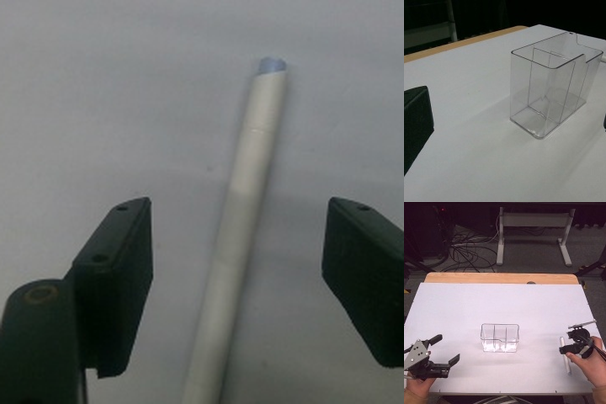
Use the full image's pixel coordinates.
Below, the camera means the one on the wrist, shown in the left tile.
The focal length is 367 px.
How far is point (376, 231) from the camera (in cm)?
8.0
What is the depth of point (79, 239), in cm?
14.4
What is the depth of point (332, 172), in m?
0.143
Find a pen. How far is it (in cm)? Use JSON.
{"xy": [239, 228], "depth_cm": 13.7}
